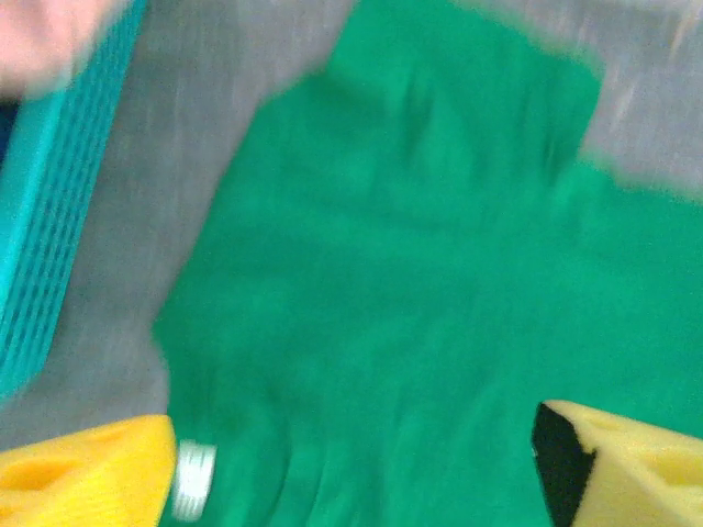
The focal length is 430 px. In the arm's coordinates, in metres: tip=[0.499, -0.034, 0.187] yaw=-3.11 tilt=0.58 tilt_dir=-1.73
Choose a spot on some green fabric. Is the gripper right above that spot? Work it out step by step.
Green fabric: at (413, 269)
Going straight down, the gripper lands at: (321, 356)
Offset right in the image ≈ 0.057 m
Offset up in the image ≈ 0.051 m
Image right, in the arm's axes = (cos(yaw), sin(yaw)) = (cos(-3.11), sin(-3.11)) = (-1.000, -0.032)
Image up, in the arm's axes = (-sin(yaw), cos(yaw)) = (0.032, -1.000)
Move = offset right × image right + offset up × image up = 0.057 × (-1.000, -0.032) + 0.051 × (0.032, -1.000) = (-0.055, -0.053) m
Goal = tip + move = (0.499, -0.034) + (-0.055, -0.053) = (0.444, -0.087) m
Length of the move = √((-0.055)² + (-0.053)²) = 0.076 m
Lined up (within 0.02 m)? 0.076 ≥ 0.02, so no
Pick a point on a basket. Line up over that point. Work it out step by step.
Basket: at (59, 136)
Going straight down, the gripper lands at: (321, 356)
Offset right in the image ≈ -0.113 m
Offset up in the image ≈ 0.101 m
Image right, in the arm's axes = (cos(yaw), sin(yaw)) = (cos(-3.11), sin(-3.11)) = (-1.000, -0.032)
Image up, in the arm's axes = (-sin(yaw), cos(yaw)) = (0.032, -1.000)
Move = offset right × image right + offset up × image up = -0.113 × (-1.000, -0.032) + 0.101 × (0.032, -1.000) = (0.116, -0.097) m
Goal = tip + move = (0.499, -0.034) + (0.116, -0.097) = (0.615, -0.131) m
Length of the move = √(0.116² + (-0.097)²) = 0.151 m
Lined up already (within 0.02 m)? 0.151 ≥ 0.02, so no
